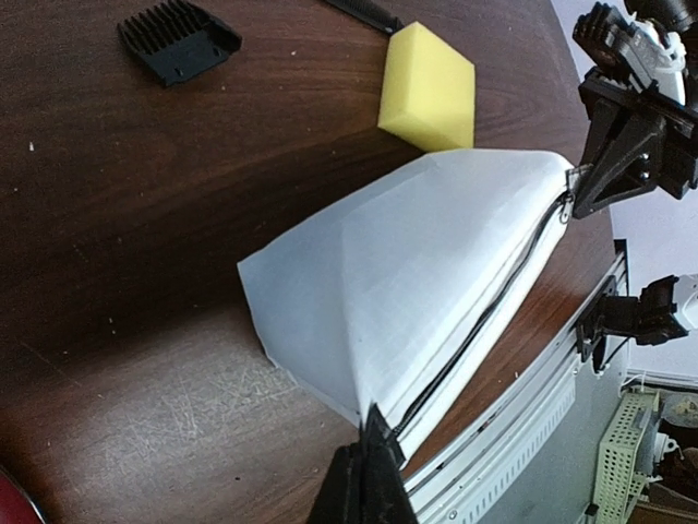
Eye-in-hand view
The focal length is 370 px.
The surface at (x=220, y=282) is at a depth of 18.0 centimetres.
When the surface at (x=269, y=179) and the surface at (x=670, y=397) are compared by camera distance, the farther is the surface at (x=670, y=397).
Comparing how far the surface at (x=354, y=194) and the surface at (x=551, y=82) are from the camera, the nearer is the surface at (x=354, y=194).
The surface at (x=289, y=123) and the surface at (x=558, y=259) differ in depth, and the closer of them is the surface at (x=289, y=123).
